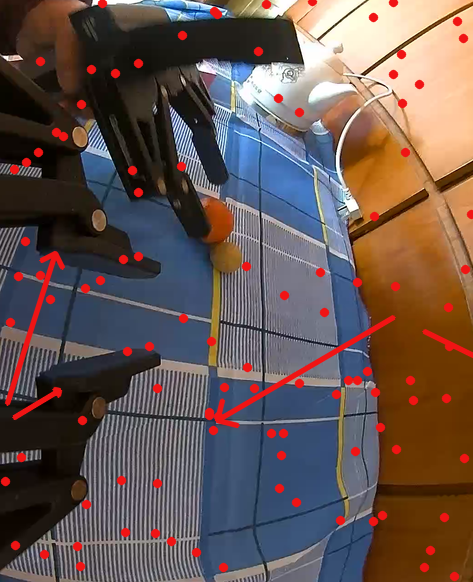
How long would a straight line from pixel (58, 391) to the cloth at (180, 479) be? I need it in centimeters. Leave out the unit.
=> 14.0
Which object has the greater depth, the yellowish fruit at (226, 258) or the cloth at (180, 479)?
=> yellowish fruit
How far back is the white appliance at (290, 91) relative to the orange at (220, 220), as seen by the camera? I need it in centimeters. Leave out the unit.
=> 14.0
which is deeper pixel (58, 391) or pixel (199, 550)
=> pixel (199, 550)
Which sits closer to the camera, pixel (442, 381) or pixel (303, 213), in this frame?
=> pixel (442, 381)
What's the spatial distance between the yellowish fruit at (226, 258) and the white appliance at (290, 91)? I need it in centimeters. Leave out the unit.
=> 33.6
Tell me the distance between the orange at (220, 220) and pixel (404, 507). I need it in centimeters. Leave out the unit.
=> 39.6
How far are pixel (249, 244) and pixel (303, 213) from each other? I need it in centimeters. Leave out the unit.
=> 12.1
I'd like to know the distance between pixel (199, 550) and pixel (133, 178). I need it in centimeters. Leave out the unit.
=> 24.9
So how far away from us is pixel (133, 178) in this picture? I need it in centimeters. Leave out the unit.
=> 13.1
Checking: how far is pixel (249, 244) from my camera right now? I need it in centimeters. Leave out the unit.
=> 27.4
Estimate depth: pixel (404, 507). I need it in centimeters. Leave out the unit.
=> 22.6
